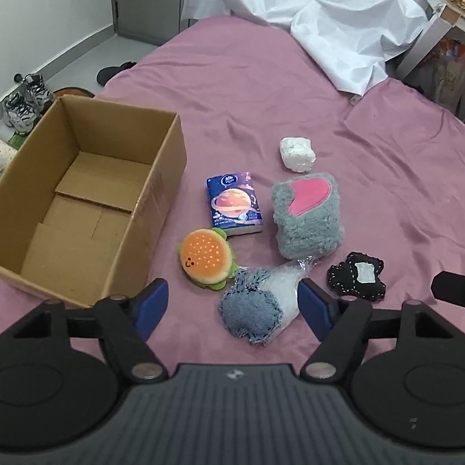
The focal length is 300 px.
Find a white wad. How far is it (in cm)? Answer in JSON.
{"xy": [297, 153], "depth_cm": 34.7}
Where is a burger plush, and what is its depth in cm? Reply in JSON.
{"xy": [206, 258], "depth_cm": 27.6}
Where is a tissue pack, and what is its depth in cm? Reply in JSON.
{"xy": [234, 202], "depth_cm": 31.3}
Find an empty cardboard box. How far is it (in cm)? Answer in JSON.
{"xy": [79, 202], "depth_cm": 31.3}
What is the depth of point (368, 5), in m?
0.535
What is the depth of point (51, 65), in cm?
107.7
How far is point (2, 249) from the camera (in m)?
0.228
